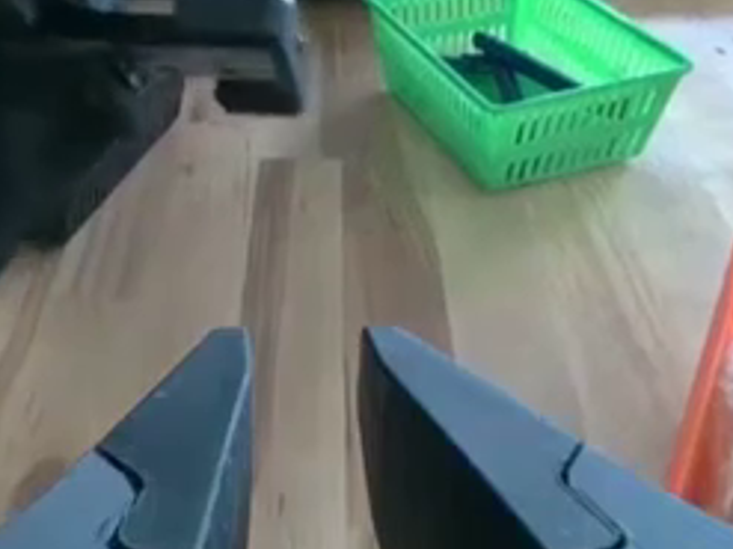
camera depth of the surface at (556, 54) - 55 centimeters
the surface at (99, 143) z distance from camera - 32 centimeters
the surface at (692, 514) camera range - 7 centimeters
distance camera to the surface at (621, 191) - 49 centimeters
distance camera to the surface at (500, 455) - 8 centimeters
the surface at (500, 455) → the surface at (556, 54) length - 51 centimeters
